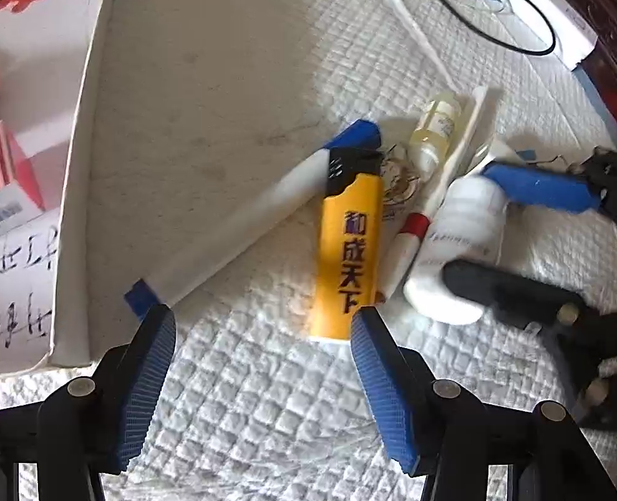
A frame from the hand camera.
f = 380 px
The big yellow lighter at x=344, y=252 and the white power strip at x=541, y=2: which one is nearer to the camera?
A: the big yellow lighter
B: the white power strip
Answer: A
How far into the scene is the white quilted mat at x=266, y=407, counting from the camera?
A: 14.1 cm
B: 30.4 cm
Answer: A
The white quilted mat at x=266, y=407 is how far from pixel x=509, y=365?
A: 12.6 cm
B: 25.2 cm
C: 6.3 cm
Answer: A
Estimate how far from the lens the white marker at x=241, y=214 is.
A: 3.9 cm
B: 31.3 cm
C: 15.7 cm
D: 7.9 cm
Answer: C
Please give distance of the white power strip at x=541, y=2 from pixel x=448, y=471.
A: 39.6 cm
B: 13.1 cm
C: 22.8 cm
Answer: A
Which is the more faraway one, pixel x=509, y=365 or pixel x=307, y=392?
A: pixel x=307, y=392
B: pixel x=509, y=365
Answer: B
Say which is more distant from the camera: pixel x=448, y=471 or pixel x=396, y=99.
A: pixel x=396, y=99
B: pixel x=448, y=471
Answer: A
Which is the closer of the two, pixel x=325, y=410 or pixel x=258, y=161?
A: pixel x=325, y=410
B: pixel x=258, y=161
Answer: A
